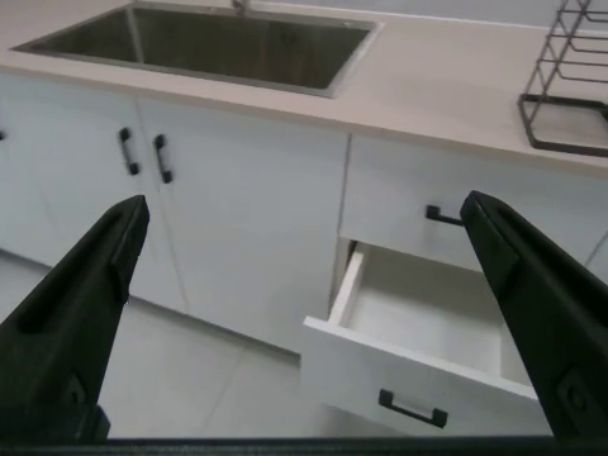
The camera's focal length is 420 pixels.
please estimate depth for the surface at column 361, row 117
approx. 0.616 m
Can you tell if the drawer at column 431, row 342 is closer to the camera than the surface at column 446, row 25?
yes
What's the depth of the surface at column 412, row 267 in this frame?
approx. 0.931 m
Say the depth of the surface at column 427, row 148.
approx. 0.606 m
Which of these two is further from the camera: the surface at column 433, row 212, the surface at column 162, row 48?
the surface at column 162, row 48
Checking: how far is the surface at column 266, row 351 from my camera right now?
approx. 1.130 m
